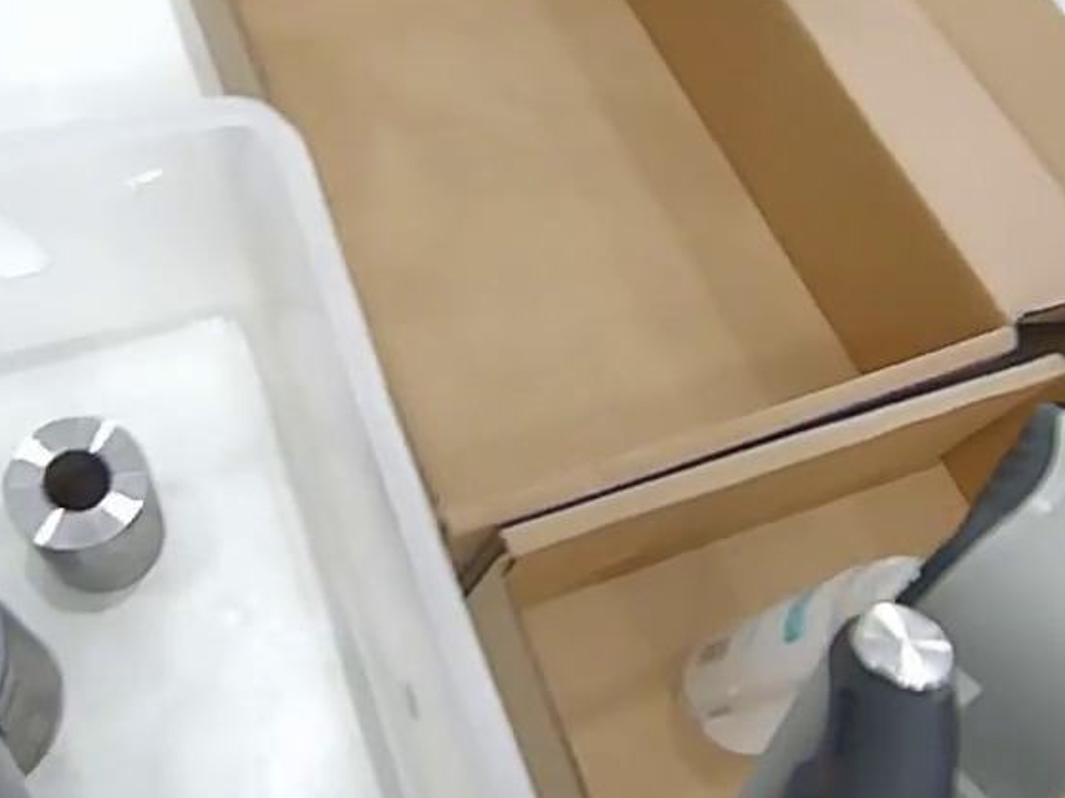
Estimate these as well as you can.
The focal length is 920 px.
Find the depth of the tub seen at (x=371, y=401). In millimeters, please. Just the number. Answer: 217
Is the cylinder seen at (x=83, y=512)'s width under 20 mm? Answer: no
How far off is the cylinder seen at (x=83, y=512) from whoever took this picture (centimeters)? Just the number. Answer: 24.2
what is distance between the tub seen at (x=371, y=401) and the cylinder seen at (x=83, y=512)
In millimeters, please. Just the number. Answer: 87
